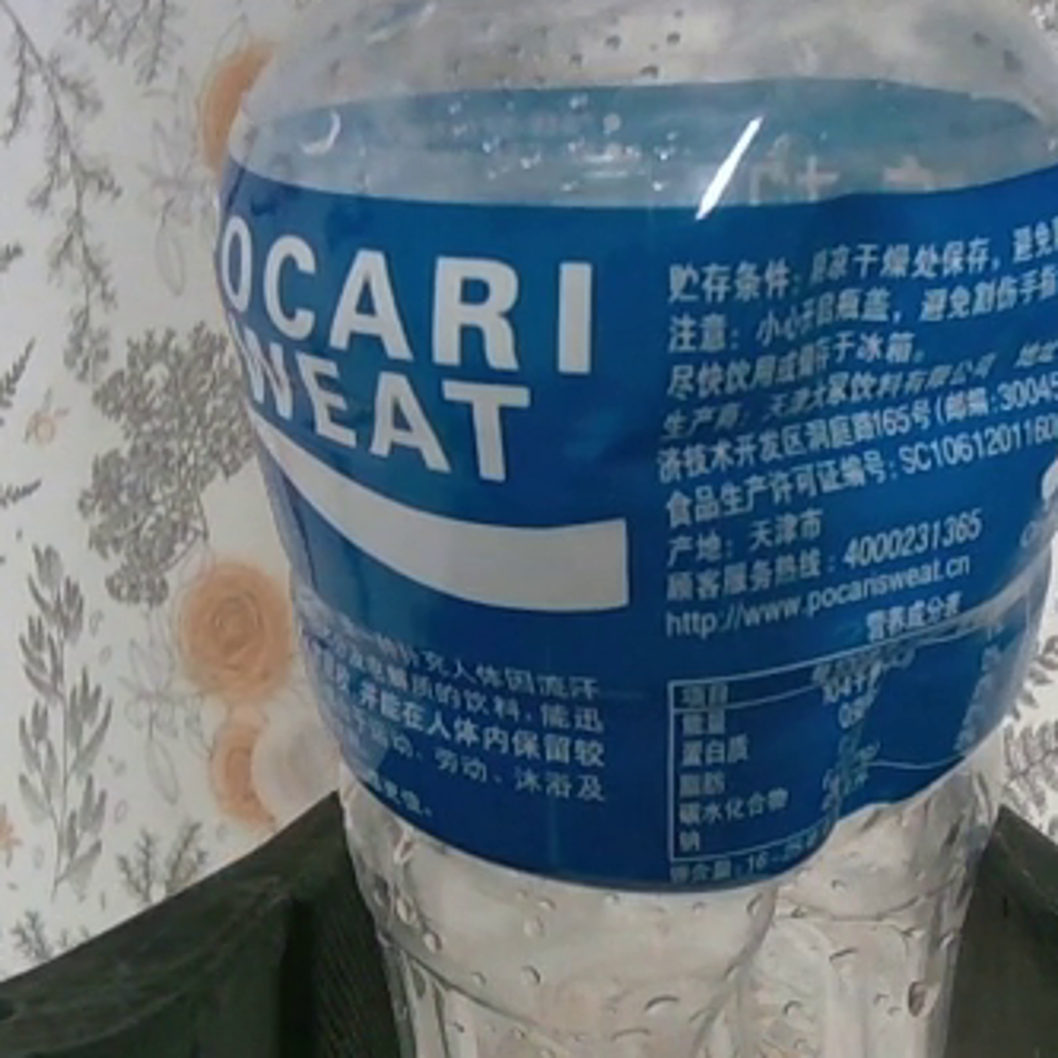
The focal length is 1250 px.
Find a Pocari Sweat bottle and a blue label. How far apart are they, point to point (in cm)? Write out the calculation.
Pocari Sweat bottle: at (662, 252), depth ≈ 6.3 cm
Blue label: at (668, 506), depth ≈ 6.9 cm
Gap in the image plane ≈ 1.2 cm
Depth gap = 6.9 - 6.3 = 0.6 cm
Straight-line distance = √(gap in the image plane² + depth gap²) = √(1.2² + 0.6²) = 1.3 cm
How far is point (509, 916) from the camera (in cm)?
9.1
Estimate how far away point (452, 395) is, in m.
0.068
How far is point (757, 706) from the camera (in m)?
0.077
